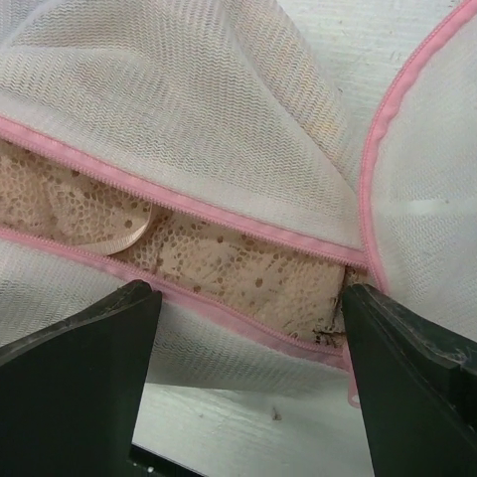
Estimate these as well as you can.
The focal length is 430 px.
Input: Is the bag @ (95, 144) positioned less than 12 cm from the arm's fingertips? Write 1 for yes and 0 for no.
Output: 1
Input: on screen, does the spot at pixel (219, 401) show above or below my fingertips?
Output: below
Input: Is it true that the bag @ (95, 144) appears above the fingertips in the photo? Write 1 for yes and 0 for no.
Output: 1
